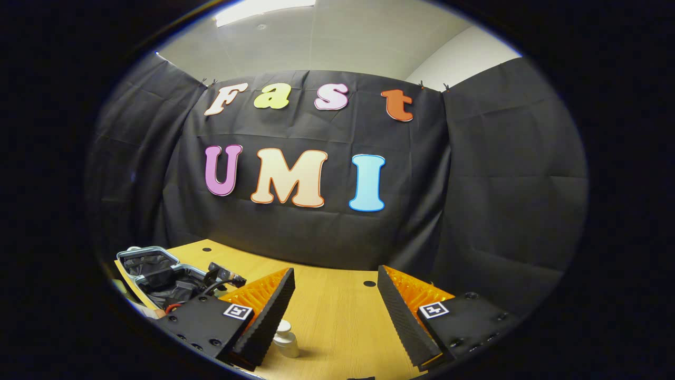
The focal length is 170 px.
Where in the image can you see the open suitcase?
(157,272)

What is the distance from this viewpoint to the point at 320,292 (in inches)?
22.62

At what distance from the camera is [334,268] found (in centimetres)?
81.8

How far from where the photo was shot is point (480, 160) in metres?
0.602

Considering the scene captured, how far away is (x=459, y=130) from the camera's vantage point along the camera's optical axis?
738 mm

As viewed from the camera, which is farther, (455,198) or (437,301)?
(455,198)

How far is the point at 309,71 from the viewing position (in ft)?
2.804

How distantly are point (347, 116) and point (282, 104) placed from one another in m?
0.406

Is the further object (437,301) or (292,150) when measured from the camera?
(292,150)

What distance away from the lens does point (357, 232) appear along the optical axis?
811mm

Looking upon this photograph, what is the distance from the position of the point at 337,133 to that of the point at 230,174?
63.0 centimetres

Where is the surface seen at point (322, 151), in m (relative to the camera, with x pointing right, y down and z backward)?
(-0.077, -0.248, -0.830)

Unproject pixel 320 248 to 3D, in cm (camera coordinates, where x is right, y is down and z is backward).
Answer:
(-8.7, 31.4, -81.3)

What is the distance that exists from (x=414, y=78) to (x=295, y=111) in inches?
79.33

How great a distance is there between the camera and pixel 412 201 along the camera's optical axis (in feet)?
2.682

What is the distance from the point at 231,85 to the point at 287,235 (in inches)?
51.71

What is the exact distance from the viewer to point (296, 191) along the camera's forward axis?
81.6 centimetres

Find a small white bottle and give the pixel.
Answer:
(286, 341)
